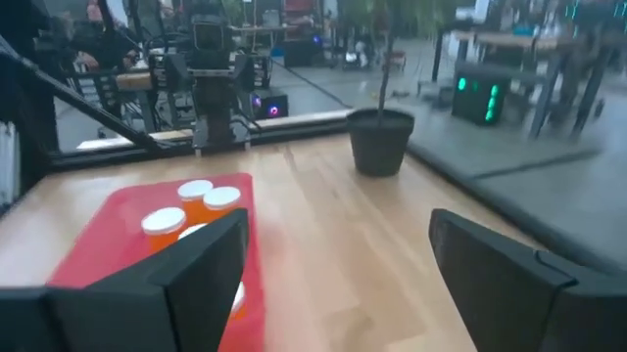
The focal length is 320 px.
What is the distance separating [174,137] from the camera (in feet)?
2.45

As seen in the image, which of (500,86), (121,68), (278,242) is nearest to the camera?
(278,242)

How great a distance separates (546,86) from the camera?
2.76 m

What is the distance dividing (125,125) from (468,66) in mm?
3421

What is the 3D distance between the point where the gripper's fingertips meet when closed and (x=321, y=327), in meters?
0.23

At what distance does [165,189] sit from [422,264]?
0.34 m

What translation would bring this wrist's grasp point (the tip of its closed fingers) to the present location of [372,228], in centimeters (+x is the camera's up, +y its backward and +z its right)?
(-5.5, -33.3, 7.3)

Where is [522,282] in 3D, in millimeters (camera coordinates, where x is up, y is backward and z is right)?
(-24, -70, 47)

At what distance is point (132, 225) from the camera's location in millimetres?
431

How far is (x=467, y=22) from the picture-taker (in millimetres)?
3456

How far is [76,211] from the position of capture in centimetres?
50.8

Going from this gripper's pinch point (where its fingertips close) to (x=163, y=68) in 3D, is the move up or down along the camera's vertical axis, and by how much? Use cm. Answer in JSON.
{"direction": "up", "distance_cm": 18.6}

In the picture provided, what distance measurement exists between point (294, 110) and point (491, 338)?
3.22 metres

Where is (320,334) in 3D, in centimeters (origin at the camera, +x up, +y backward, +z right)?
(-15.0, -29.7, 0.8)

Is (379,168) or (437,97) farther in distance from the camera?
(437,97)

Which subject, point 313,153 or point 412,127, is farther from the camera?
point 313,153

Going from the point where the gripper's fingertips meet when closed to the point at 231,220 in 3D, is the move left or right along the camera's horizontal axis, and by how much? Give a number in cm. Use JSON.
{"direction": "left", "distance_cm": 3.3}

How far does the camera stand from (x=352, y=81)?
4145 millimetres

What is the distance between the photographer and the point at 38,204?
0.53 metres

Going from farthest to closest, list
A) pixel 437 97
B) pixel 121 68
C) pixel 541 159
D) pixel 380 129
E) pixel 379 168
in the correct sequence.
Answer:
pixel 437 97, pixel 541 159, pixel 121 68, pixel 379 168, pixel 380 129

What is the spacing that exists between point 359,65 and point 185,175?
420.3cm

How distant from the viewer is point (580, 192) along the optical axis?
6.458ft

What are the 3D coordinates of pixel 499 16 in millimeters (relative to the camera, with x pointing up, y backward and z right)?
(1612, -3178, 1885)

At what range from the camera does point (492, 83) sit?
288.8 centimetres

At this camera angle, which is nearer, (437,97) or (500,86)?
(500,86)

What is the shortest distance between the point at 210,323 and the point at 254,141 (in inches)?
26.61

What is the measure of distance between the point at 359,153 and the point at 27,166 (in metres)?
0.63
